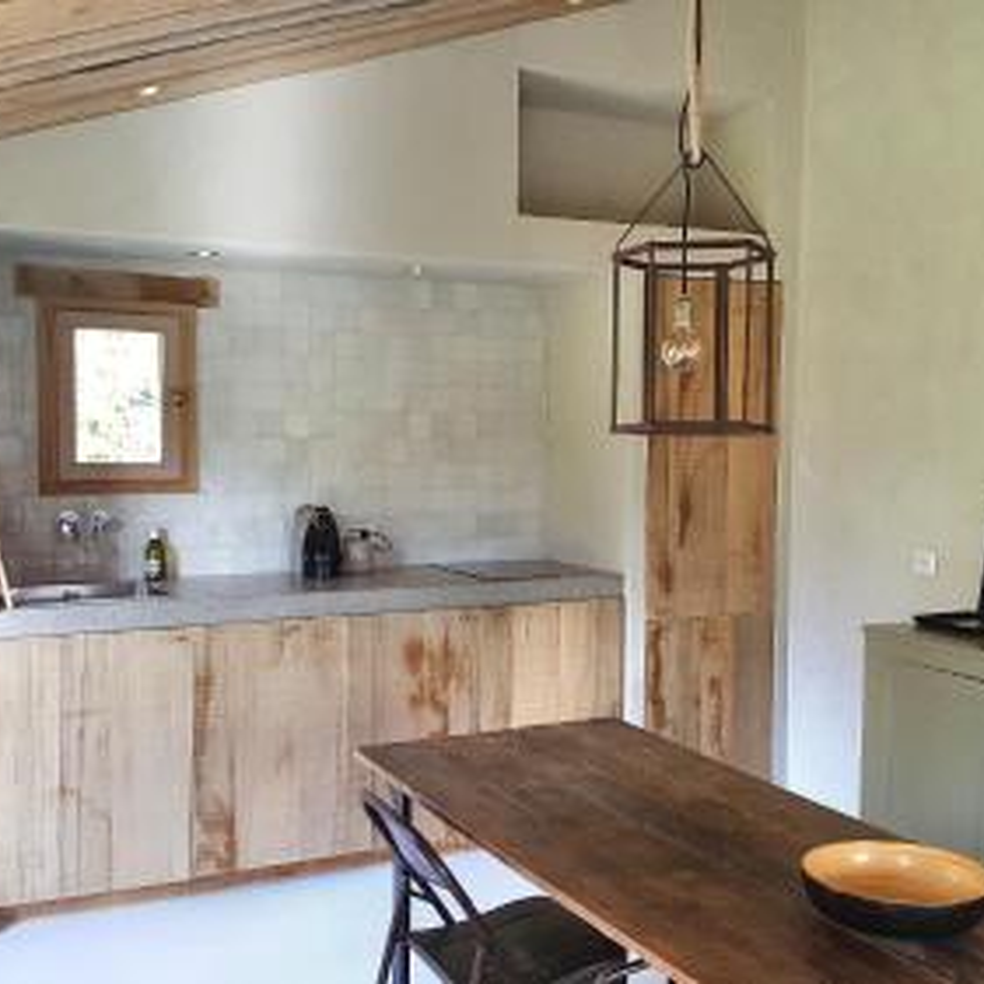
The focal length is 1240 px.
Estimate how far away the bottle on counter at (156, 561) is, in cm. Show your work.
Opposite edges: (154, 528), (156, 595)
True size ≈ 23.4 cm
Size in pixels = √((156 - 154)² + (595 - 528)²) = 67 px
Depth = focal length · true size / size in pixels = 1240 · 23.4 / 67 = 433.1 cm
